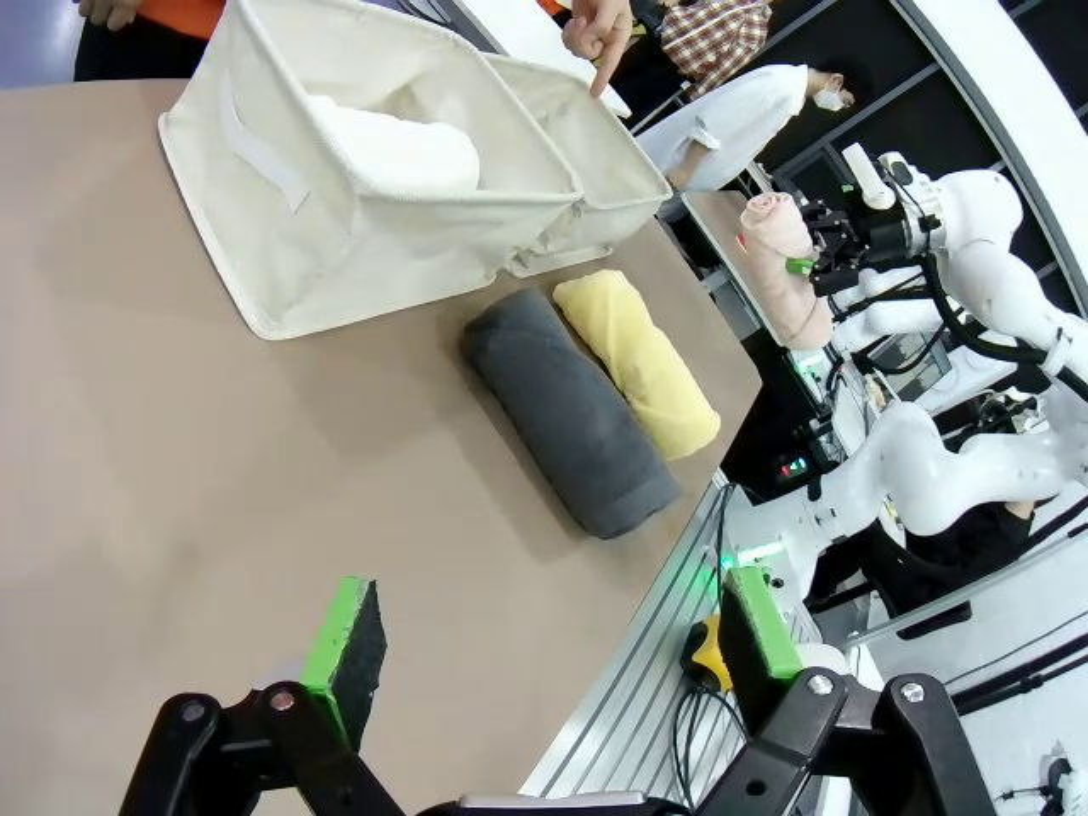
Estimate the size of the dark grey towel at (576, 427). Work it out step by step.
True size: about 20.5 cm
Opposite edges: (494, 304), (641, 523)
Apparent size = sqrt((641 - 494)^2 + (523 - 304)^2) = 264 px
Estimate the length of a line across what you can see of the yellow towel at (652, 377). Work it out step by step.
True size: about 21.4 cm
Opposite edges: (583, 278), (701, 446)
Apparent size = sqrt((701 - 583)^2 + (446 - 278)^2) = 205 px
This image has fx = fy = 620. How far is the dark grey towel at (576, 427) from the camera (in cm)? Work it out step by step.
Depth = focal length * true size / apparent size = 620 * 20.5 / 264 = 48.1 cm
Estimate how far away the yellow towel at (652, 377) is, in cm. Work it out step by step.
Depth = focal length * true size / apparent size = 620 * 21.4 / 205 = 64.7 cm
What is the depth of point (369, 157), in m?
0.415
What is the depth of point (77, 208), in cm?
29.6
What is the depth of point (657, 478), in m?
0.481
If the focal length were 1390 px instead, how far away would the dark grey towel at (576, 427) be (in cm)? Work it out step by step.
Depth = focal length * true size / apparent size = 1390 * 20.5 / 264 = 107.9 cm
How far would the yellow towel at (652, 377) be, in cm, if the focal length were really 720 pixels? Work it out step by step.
Depth = focal length * true size / apparent size = 720 * 21.4 / 205 = 75.2 cm
